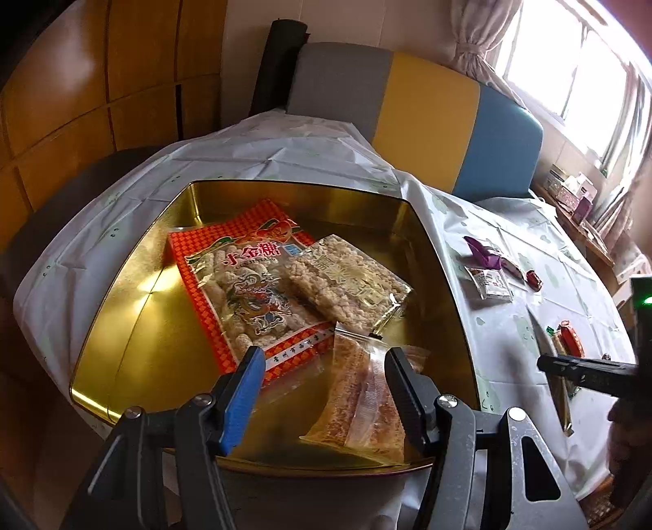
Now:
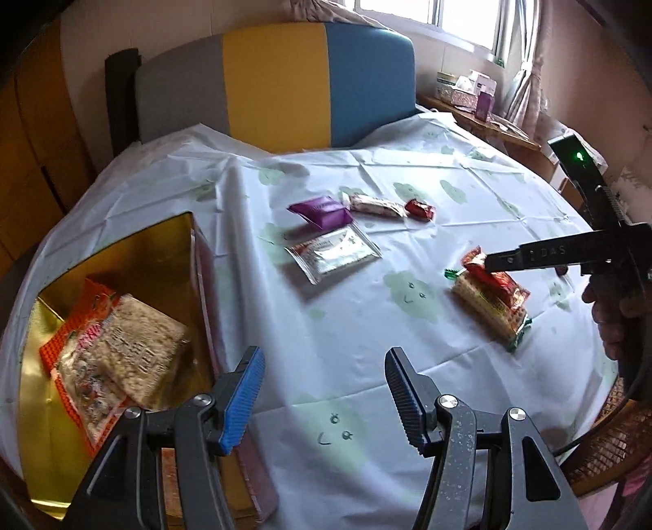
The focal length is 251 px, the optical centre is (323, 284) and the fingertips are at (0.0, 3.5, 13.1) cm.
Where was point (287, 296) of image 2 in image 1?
[463, 300]
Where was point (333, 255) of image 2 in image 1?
[492, 285]
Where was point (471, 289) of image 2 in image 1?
[560, 345]
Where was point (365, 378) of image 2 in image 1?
[501, 375]
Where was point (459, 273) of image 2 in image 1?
[555, 331]
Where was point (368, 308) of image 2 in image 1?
[505, 331]
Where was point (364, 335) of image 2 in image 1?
[503, 347]
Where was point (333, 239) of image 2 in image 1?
[492, 274]
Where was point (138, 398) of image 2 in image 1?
[358, 327]
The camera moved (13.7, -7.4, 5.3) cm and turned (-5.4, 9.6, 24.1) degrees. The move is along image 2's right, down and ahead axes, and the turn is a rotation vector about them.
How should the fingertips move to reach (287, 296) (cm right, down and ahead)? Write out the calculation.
Same point in image 1: (463, 300)
Lens distortion: too large to triangulate
Depth by eye ≈ 22.0 cm
Right of the camera = (x − centre x) × depth / focal length = (287 − 323) × 22.0 / 251 = -3.2 cm
Down from the camera = (y − centre y) × depth / focal length = (296 − 284) × 22.0 / 251 = 1.1 cm
Offset = (right, down, depth) − fingertips = (-3.2, 1.1, 22.0) − (0.0, 3.5, 13.1) = (-3.2, -2.4, 8.9) cm
Between the fingers? no
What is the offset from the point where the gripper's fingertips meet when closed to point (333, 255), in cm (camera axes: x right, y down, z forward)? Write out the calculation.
Same point in image 1: (492, 285)
Lens distortion: too large to triangulate
Depth by eye ≈ 23.8 cm
Right of the camera = (x − centre x) × depth / focal length = (333 − 323) × 23.8 / 251 = 0.9 cm
Down from the camera = (y − centre y) × depth / focal length = (255 − 284) × 23.8 / 251 = -2.7 cm
Offset = (right, down, depth) − fingertips = (0.9, -2.7, 23.8) − (0.0, 3.5, 13.1) = (0.9, -6.2, 10.7) cm
Between the fingers? no
